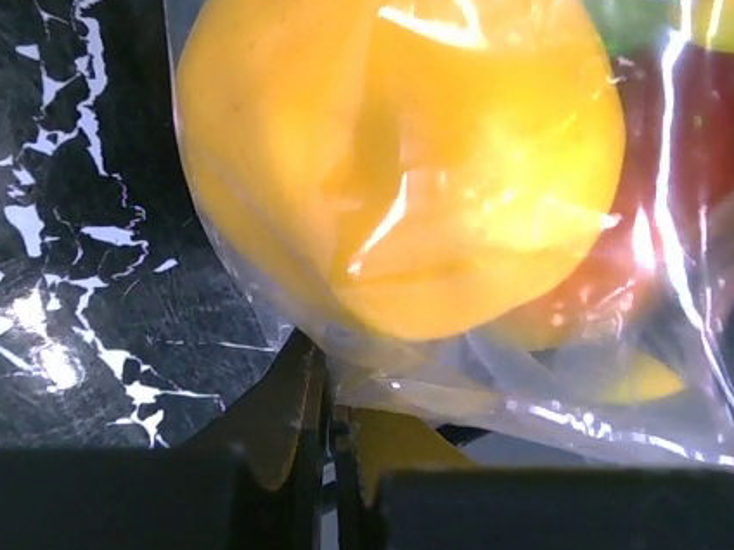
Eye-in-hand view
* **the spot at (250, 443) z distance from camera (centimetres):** 8.3
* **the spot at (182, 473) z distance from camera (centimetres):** 3.4
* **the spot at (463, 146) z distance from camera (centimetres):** 10.8
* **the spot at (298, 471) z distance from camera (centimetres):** 7.3
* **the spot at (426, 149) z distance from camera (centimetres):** 10.7
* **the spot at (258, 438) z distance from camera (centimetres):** 8.5
